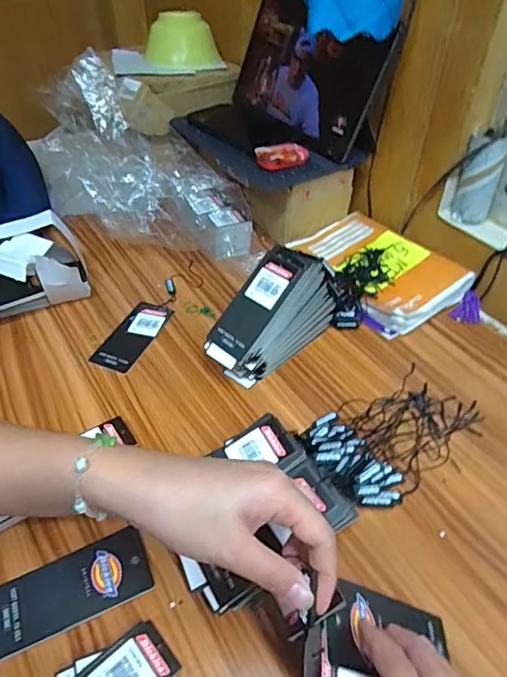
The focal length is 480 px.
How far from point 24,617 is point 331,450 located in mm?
262

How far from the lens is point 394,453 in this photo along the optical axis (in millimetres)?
439

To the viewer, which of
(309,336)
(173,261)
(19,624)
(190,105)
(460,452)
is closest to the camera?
(19,624)

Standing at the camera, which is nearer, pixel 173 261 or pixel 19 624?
pixel 19 624

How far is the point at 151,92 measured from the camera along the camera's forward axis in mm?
708

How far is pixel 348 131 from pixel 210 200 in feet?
0.660

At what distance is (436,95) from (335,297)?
0.270 m

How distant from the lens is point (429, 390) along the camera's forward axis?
0.498 metres

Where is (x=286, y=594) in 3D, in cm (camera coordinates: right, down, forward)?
(1.8, 13.5, 25.8)

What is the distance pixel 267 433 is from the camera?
394mm

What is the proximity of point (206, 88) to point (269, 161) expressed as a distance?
23.0 centimetres

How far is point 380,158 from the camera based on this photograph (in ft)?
2.166

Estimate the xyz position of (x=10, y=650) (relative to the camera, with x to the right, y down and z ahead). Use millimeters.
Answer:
(-161, 207, 322)

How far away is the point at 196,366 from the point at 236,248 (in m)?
0.196

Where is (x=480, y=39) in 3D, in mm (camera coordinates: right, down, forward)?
(232, -306, 489)

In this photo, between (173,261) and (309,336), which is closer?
(309,336)

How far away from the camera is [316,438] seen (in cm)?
42.9

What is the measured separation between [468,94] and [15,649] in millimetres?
643

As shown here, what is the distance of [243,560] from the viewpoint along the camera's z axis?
10.01 inches

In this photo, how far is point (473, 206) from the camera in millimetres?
588

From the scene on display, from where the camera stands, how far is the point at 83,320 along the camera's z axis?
1.835 feet

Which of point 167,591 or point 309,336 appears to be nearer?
point 167,591

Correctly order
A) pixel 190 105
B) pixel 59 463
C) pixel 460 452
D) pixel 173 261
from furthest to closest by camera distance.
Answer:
1. pixel 190 105
2. pixel 173 261
3. pixel 460 452
4. pixel 59 463
